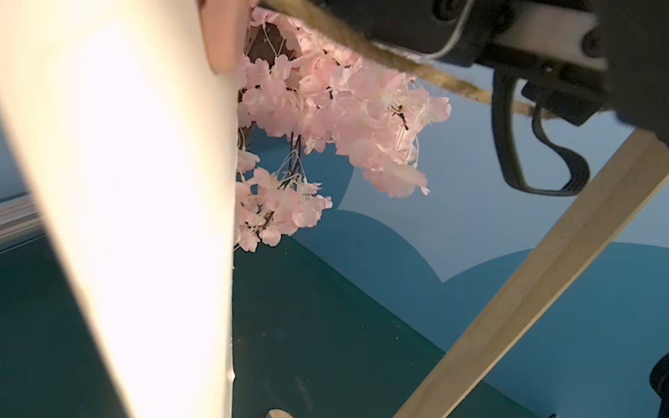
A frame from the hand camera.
Operator: What's the depth to the surface at x=587, y=311? Use a full sentence.
Robot: Looking through the camera, the surface at x=587, y=311 is about 79.1cm away.
Operator: What is the distance between the camera and the surface at x=394, y=26? Use a full sentence.
Robot: As far as I can tell, the surface at x=394, y=26 is 11.2cm from the camera.
Operator: Camera-wise, the surface at x=29, y=393 or the surface at x=358, y=377, which is closer? Use a full sentence.
Robot: Between the surface at x=29, y=393 and the surface at x=358, y=377, the one that comes first in depth is the surface at x=29, y=393.
Operator: At what distance from the camera does the surface at x=379, y=285 appear? Use a full sentence.
Robot: The range from the camera to the surface at x=379, y=285 is 85.8cm.
